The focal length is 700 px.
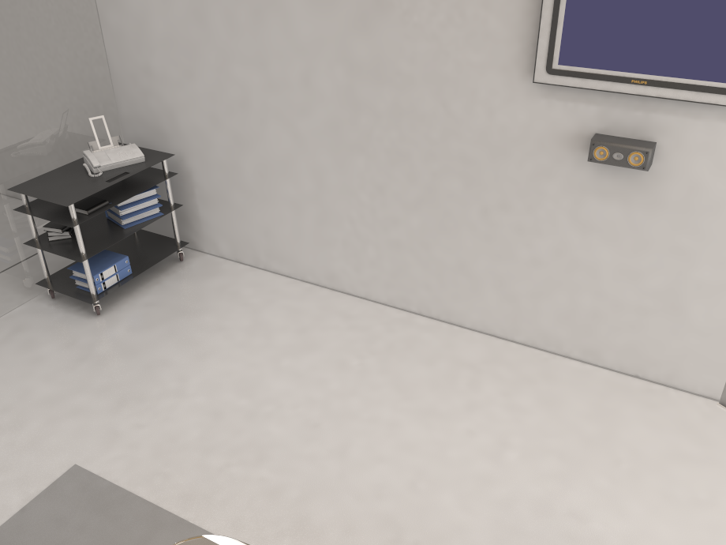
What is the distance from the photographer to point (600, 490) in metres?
3.42

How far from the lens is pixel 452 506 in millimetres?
3346

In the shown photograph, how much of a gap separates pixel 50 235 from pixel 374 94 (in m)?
2.42

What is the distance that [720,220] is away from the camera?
11.6ft

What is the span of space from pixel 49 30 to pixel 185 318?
2100 millimetres

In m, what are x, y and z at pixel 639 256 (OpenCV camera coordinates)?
(1.50, -0.09, 3.82)

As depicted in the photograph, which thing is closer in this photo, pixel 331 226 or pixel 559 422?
pixel 559 422

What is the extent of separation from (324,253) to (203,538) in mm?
2811

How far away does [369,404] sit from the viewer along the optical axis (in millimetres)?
3985

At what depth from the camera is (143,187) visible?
16.1 feet

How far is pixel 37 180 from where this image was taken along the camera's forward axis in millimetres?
4668

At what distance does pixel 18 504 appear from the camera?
338cm

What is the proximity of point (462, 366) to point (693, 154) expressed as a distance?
1733mm

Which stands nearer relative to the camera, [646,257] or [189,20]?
[646,257]

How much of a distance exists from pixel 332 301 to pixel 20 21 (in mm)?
2695

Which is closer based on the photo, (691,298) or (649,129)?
(649,129)

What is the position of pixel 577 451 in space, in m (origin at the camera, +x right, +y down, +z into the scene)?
(1.12, 0.93, 3.65)

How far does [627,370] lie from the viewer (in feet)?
13.7

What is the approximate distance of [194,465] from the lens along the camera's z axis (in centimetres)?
359

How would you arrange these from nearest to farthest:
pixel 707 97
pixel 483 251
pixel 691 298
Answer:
pixel 707 97 < pixel 691 298 < pixel 483 251

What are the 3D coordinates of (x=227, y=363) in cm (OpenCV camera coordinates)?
(-84, 57, 432)

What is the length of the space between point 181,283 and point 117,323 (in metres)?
0.60

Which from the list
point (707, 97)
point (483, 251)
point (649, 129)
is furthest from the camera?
point (483, 251)
